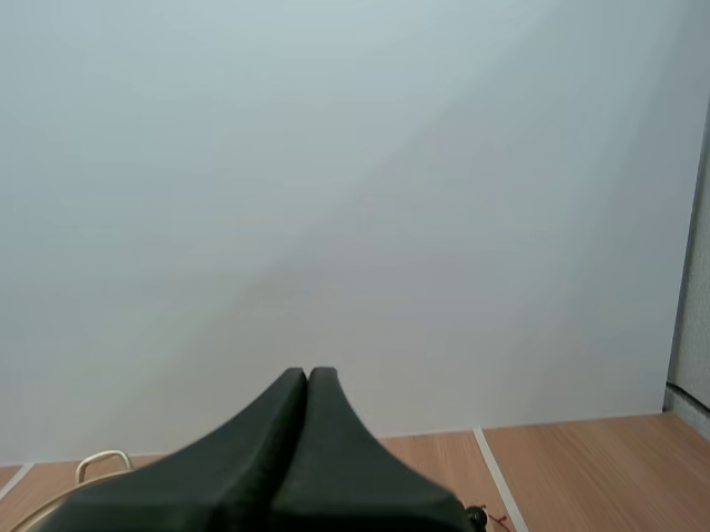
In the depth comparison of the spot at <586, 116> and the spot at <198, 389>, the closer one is the spot at <586, 116>.
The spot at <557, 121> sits 46.5 cm from the camera.
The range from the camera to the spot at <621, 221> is 50.1 cm.
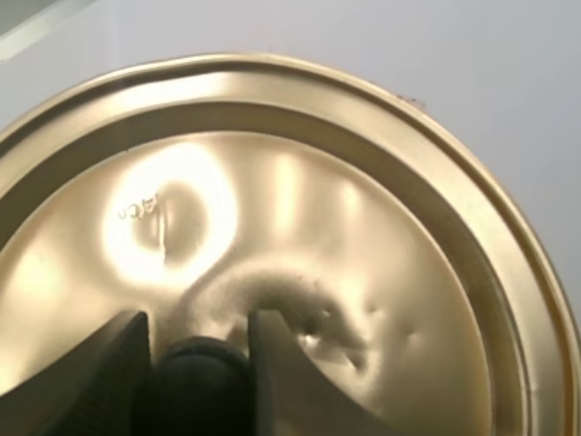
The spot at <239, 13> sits 25.9 cm from the camera.
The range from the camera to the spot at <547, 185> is 25.0 cm.
